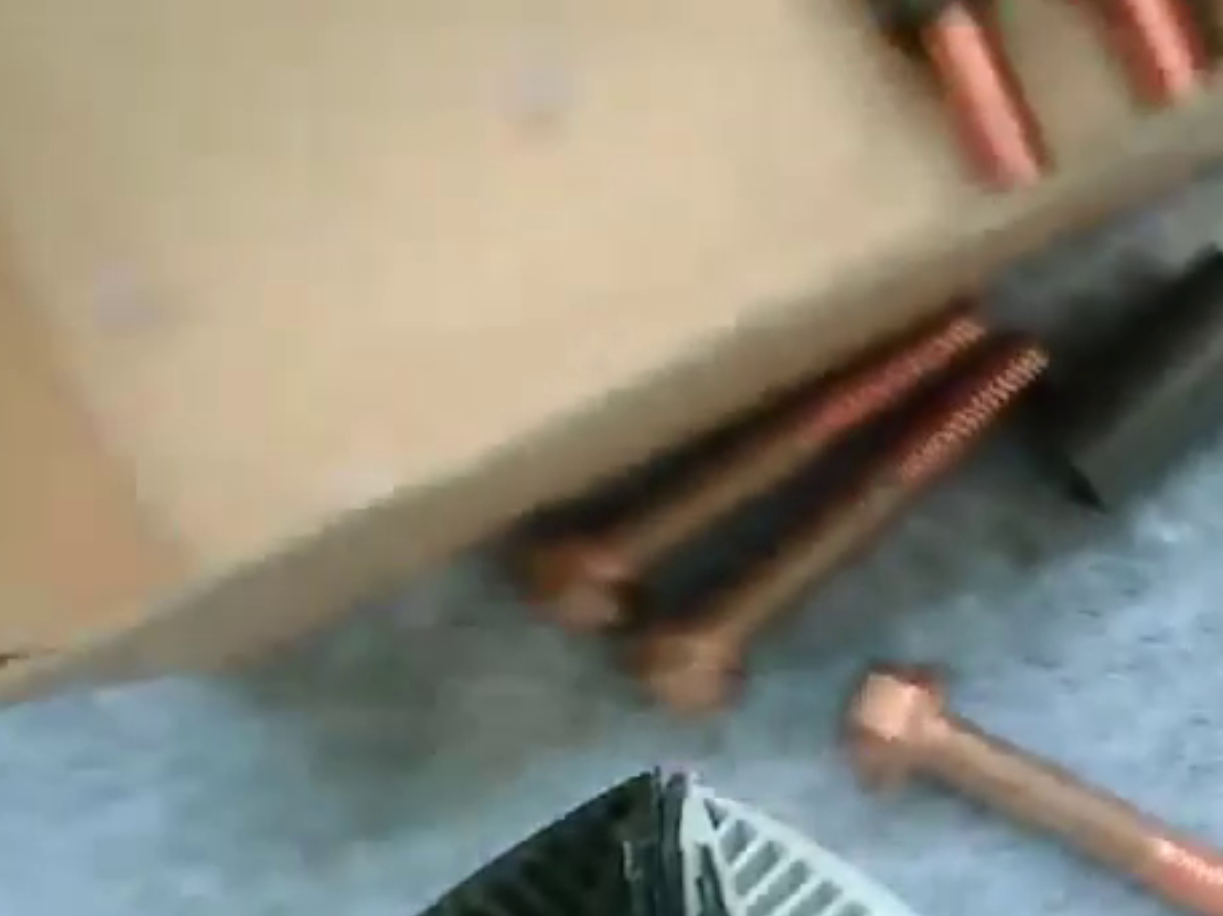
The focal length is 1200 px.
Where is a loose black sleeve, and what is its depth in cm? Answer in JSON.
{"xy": [1162, 378], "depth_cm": 15.6}
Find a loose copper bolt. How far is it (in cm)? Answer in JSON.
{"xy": [1079, 812], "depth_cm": 17.2}
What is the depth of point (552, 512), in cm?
17.1
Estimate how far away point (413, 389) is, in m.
0.179
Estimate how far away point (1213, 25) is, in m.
0.157
